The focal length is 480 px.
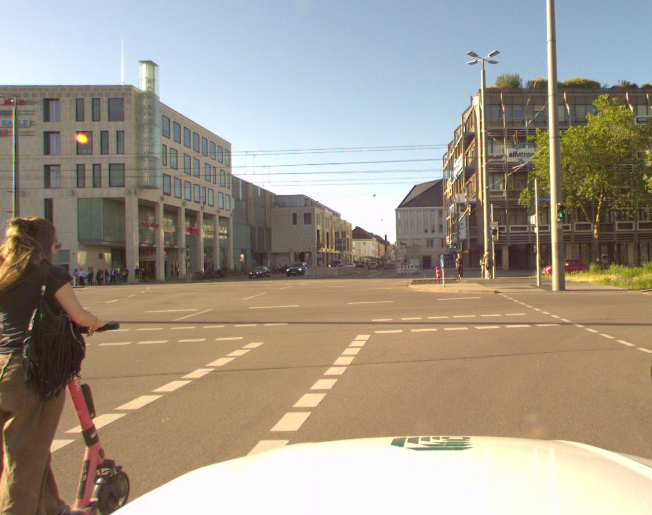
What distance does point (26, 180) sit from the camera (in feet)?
192

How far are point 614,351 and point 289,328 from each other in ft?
21.3

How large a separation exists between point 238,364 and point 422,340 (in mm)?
3131

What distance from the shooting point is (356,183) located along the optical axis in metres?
26.8

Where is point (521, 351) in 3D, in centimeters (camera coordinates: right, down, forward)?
(302, 145, 705)

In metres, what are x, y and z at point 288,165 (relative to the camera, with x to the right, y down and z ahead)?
(-1.82, -4.92, 27.11)

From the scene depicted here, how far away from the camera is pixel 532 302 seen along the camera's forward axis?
13538mm

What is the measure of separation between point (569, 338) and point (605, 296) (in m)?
8.09

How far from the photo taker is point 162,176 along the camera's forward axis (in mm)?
63062

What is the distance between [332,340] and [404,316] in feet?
10.8

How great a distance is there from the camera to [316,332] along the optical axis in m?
10.1

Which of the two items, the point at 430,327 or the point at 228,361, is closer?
the point at 228,361

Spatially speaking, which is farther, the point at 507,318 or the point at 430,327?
the point at 507,318

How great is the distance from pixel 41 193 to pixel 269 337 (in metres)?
56.7

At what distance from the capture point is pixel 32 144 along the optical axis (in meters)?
58.6

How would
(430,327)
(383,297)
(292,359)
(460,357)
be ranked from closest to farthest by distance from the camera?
(460,357)
(292,359)
(430,327)
(383,297)

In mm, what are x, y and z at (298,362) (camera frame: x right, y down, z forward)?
(-341, 1527, 7361)

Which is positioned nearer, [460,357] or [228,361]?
[460,357]

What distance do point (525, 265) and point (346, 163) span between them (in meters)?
39.7

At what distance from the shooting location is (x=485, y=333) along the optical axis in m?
8.82

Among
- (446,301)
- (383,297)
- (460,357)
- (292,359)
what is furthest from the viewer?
(383,297)

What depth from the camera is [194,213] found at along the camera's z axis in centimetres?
7485

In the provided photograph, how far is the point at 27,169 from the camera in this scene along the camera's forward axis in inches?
2306
